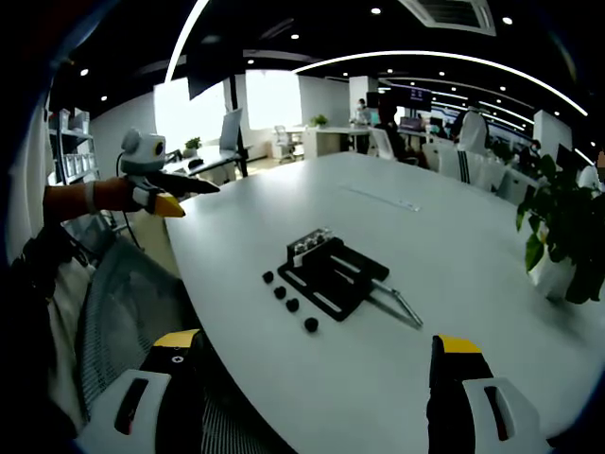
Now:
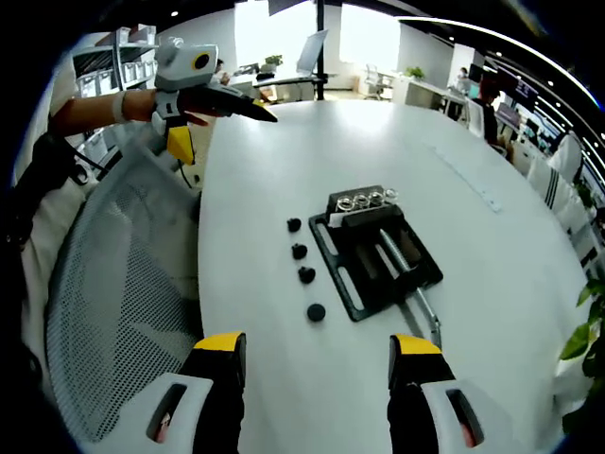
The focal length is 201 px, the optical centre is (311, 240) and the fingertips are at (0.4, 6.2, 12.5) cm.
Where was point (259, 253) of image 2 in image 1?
[250, 304]
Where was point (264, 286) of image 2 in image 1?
[264, 323]
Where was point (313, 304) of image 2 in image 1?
[307, 321]
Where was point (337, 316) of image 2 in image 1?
[325, 323]
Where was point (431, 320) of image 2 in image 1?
[392, 295]
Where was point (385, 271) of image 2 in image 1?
[346, 283]
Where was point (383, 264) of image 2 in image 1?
[343, 278]
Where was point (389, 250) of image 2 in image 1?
[344, 266]
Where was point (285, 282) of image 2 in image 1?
[277, 315]
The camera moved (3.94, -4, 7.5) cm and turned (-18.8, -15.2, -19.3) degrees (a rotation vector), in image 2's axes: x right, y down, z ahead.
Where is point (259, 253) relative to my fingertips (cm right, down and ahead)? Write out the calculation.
Same point in image 1: (250, 304)
Lens distortion: too large to triangulate
Estimated depth: about 24.2 cm
Right of the camera: about -6.4 cm
Down from the camera: about 1.7 cm
From the fingertips = (right, down, depth) - fingertips = (-6.4, 1.7, 24.2) - (0.4, 6.2, 12.5) = (-6.8, -4.5, 11.7) cm
If I closed now, would that point be between the fingertips? no
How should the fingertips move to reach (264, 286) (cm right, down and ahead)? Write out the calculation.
Same point in image 1: (264, 323)
Lens distortion: too large to triangulate
Estimated depth: about 21.7 cm
Right of the camera: about -5.3 cm
Down from the camera: about 5.1 cm
From the fingertips = (right, down, depth) - fingertips = (-5.3, 5.1, 21.7) - (0.4, 6.2, 12.5) = (-5.7, -1.1, 9.2) cm
If I closed now, would that point be between the fingertips? no
